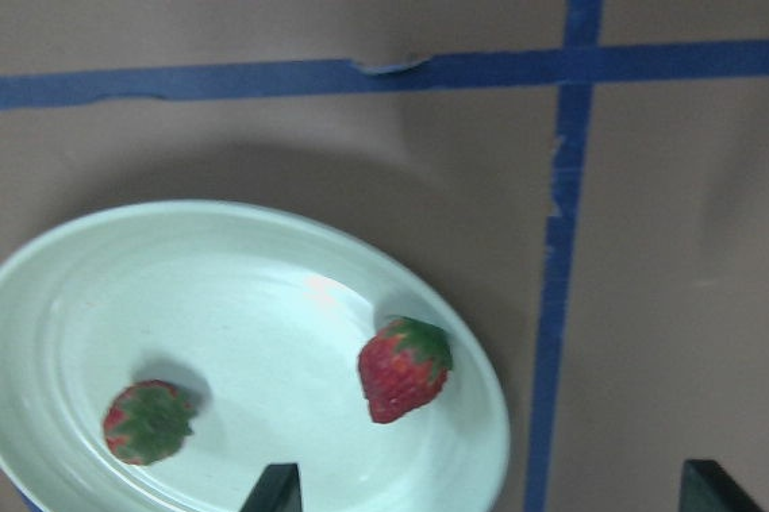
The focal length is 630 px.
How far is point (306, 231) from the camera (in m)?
0.183
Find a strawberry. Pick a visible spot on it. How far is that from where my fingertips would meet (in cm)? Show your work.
Where the fingertips would meet: at (488, 475), depth: about 15.9 cm
Strawberry: at (403, 365), depth: about 20.9 cm
Ahead = object depth - fingertip depth = 20.9 - 15.9 = 5.0 cm
Right of the fingertips: about -2.5 cm
Down from the fingertips: about -2.4 cm
Straight-line distance = sqrt(ahead^2 + right^2 + down^2) = sqrt(5.0^2 + (-2.5)^2 + (-2.4)^2) = 6.1 cm
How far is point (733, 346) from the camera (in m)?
0.230
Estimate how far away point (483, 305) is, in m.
0.223
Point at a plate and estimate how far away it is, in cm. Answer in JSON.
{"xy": [250, 304], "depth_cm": 21.9}
